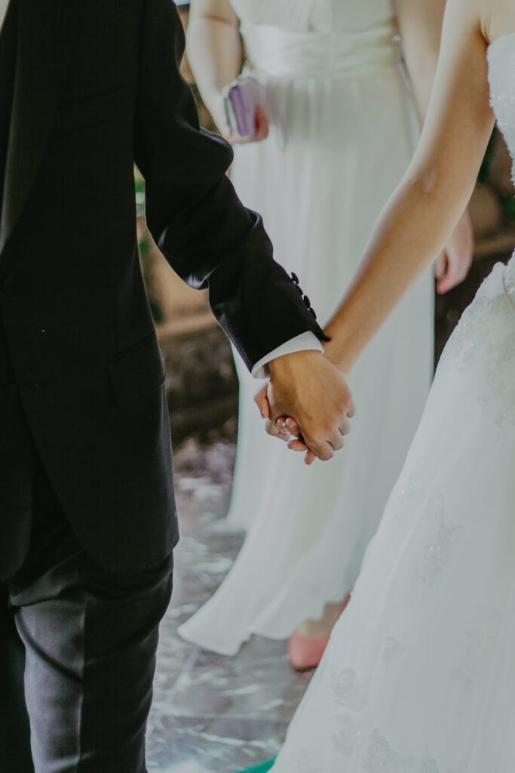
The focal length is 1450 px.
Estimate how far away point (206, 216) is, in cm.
179.6
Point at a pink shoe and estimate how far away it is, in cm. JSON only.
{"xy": [308, 647], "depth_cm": 257.8}
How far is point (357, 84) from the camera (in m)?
2.334
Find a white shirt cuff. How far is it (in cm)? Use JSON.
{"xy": [287, 349], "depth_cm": 184.8}
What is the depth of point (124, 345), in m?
1.786
